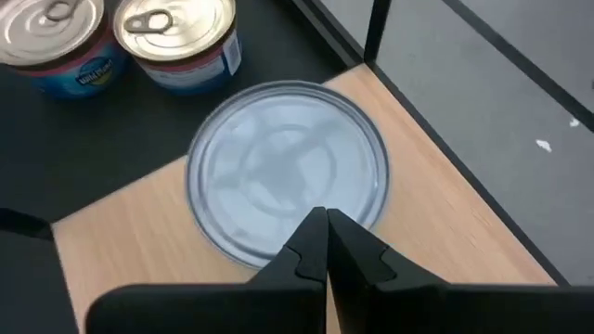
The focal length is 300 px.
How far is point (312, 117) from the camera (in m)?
0.133
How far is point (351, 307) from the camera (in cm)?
7.2
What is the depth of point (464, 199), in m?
0.150
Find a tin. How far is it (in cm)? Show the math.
Pixel: (288, 156)
Opposite edges: (188, 201), (378, 133)
Apparent size = √((378 - 188)² + (201 - 133)²) = 202 px
Real size ≈ 8.3 cm
Depth = focal length · real size / apparent size = 300 · 8.3 / 202 = 12.3 cm
